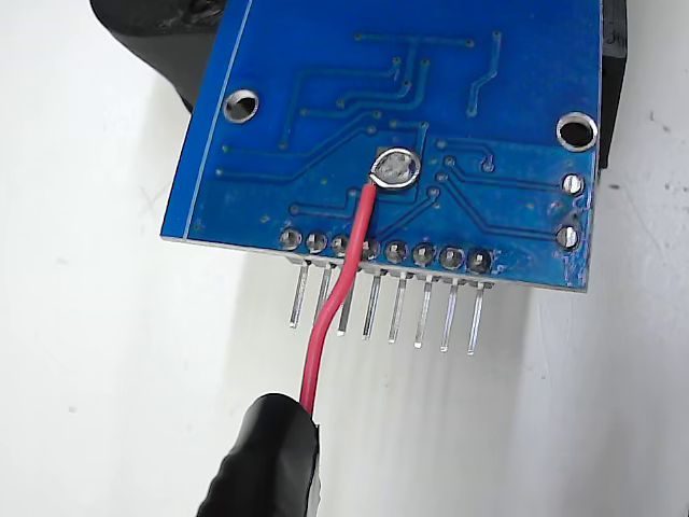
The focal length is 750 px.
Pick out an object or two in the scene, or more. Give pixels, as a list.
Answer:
- ring (394, 167)

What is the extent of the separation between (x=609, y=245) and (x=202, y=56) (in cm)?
12.5

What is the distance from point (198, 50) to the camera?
178mm

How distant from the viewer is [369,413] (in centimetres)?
21.0

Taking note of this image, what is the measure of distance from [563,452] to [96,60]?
0.752 ft

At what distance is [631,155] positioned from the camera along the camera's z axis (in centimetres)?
21.0

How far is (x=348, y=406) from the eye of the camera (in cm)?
21.2

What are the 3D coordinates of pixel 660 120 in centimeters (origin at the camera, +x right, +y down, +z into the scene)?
(9.2, -4.4, 21.1)

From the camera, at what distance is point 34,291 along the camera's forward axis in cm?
25.3

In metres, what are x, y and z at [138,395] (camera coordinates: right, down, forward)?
(-0.074, 0.044, 0.230)

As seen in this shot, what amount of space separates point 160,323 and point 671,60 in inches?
7.43

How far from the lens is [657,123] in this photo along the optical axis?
0.691ft

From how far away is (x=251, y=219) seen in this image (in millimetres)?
148

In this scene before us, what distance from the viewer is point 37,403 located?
0.240 meters

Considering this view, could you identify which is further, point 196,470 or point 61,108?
point 61,108

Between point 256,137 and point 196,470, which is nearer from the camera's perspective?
point 256,137

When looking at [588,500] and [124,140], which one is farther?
[124,140]

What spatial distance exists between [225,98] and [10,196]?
16.0 cm
